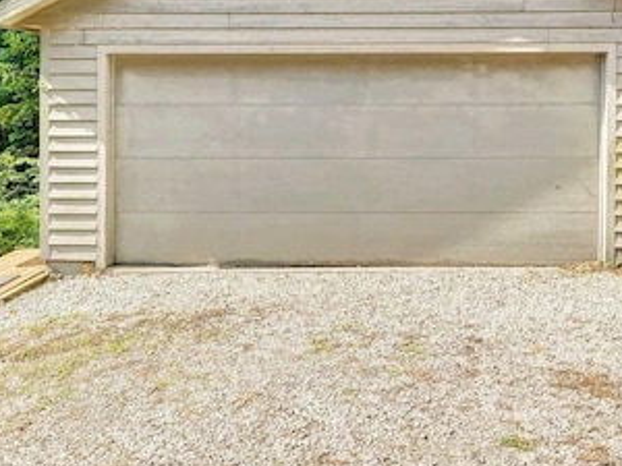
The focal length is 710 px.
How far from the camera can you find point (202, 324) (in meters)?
5.07

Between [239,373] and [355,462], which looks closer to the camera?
[355,462]

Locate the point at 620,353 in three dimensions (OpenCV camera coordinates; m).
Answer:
(1.84, 0.71, 4.15)

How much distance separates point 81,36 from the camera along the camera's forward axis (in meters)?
6.60

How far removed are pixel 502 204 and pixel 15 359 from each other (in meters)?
4.28

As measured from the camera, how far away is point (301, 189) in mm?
6776

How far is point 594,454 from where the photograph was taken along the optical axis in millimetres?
2890

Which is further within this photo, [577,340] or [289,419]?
[577,340]

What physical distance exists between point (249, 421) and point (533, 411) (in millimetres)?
1342

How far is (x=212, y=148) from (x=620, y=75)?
151 inches

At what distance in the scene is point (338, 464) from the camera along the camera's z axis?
2959mm

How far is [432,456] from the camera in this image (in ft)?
9.74

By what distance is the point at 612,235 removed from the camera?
21.0 ft

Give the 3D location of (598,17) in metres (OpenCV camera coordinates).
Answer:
(2.61, -1.96, 6.19)

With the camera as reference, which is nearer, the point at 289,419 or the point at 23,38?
the point at 289,419

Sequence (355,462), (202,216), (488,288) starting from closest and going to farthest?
(355,462) → (488,288) → (202,216)

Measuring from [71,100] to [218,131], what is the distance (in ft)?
4.49

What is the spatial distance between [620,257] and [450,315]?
2.34m

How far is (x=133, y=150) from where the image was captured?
683cm

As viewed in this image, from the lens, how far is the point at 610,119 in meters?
6.28

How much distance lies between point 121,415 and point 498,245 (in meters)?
4.13

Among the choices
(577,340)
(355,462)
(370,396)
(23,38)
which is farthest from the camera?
(23,38)

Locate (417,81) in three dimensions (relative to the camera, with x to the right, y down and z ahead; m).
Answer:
(1.01, -1.43, 6.58)
